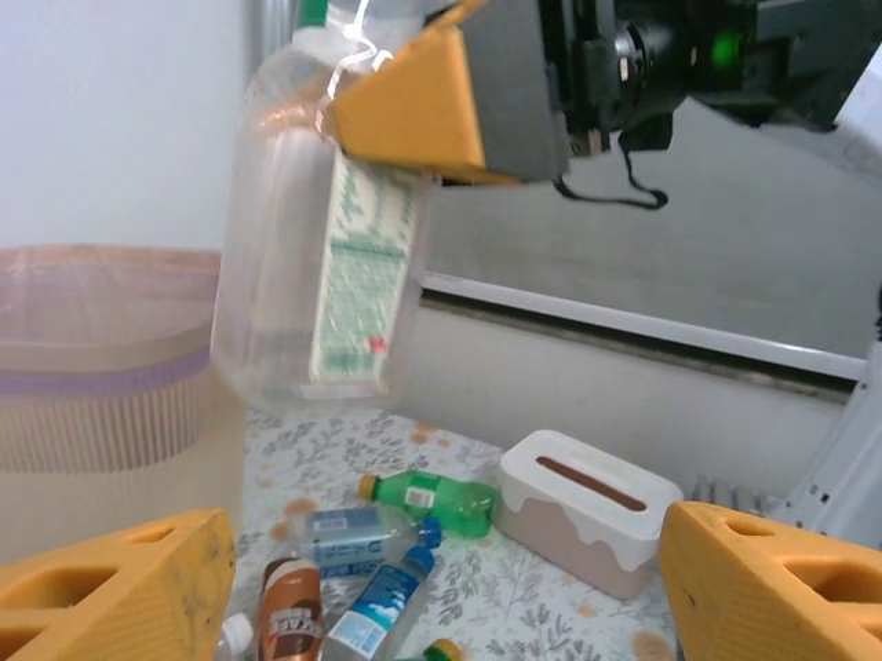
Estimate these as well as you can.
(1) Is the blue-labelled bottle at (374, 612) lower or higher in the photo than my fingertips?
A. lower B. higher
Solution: A
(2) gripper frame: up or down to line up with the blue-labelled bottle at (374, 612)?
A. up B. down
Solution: B
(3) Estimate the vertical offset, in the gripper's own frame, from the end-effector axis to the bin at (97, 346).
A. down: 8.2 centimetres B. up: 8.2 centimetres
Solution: A
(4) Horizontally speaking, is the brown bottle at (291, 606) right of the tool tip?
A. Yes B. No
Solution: B
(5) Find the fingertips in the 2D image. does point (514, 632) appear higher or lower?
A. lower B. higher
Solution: A
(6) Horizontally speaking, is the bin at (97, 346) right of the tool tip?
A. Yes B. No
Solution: B
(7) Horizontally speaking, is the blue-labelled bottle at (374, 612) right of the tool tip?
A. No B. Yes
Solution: A
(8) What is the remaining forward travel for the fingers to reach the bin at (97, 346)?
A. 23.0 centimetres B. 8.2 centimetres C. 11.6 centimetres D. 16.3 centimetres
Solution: A
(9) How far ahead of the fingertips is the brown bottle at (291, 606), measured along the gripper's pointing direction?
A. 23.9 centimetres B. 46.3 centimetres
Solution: A
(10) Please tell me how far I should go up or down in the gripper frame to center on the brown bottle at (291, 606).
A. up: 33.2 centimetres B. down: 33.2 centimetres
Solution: B
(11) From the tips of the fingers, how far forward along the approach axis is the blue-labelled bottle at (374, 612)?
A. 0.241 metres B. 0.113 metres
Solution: A
